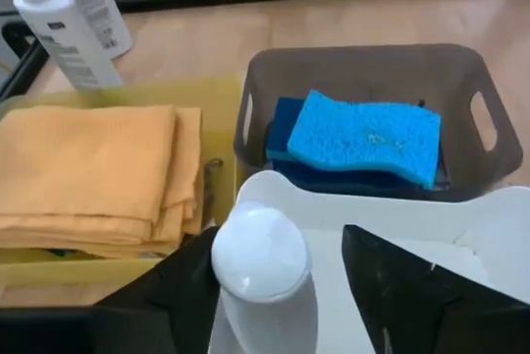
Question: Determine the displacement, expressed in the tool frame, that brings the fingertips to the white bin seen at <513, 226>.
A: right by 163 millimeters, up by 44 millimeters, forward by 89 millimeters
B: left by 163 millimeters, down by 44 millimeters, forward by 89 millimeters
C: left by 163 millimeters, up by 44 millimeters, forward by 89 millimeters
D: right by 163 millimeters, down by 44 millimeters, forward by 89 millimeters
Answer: D

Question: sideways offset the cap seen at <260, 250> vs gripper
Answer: Left by 7 millimeters

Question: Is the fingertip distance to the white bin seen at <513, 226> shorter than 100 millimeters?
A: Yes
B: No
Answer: B

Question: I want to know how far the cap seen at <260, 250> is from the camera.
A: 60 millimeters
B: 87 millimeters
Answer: B

